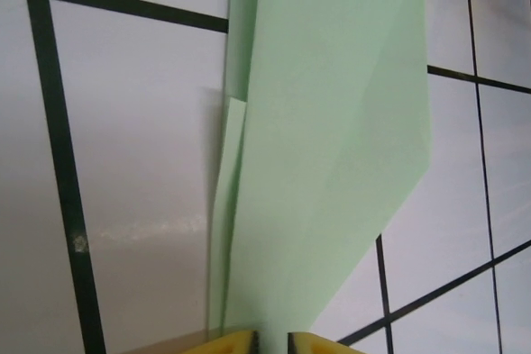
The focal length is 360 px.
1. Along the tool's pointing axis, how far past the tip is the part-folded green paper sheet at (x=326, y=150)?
2in.
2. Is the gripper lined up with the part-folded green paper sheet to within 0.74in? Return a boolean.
False
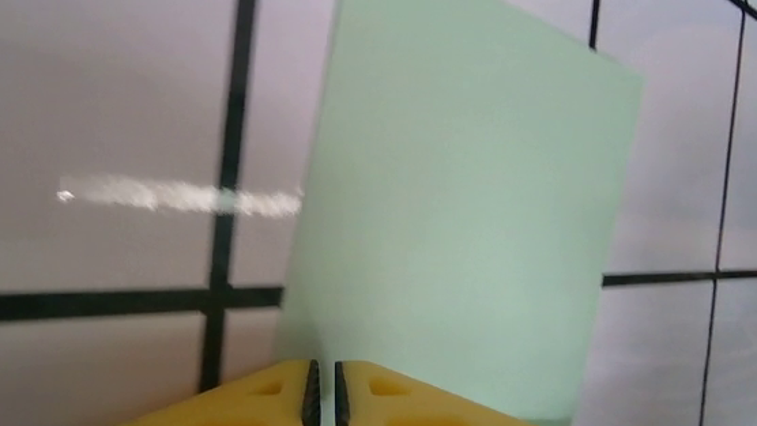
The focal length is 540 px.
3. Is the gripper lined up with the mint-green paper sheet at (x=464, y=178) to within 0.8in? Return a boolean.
False
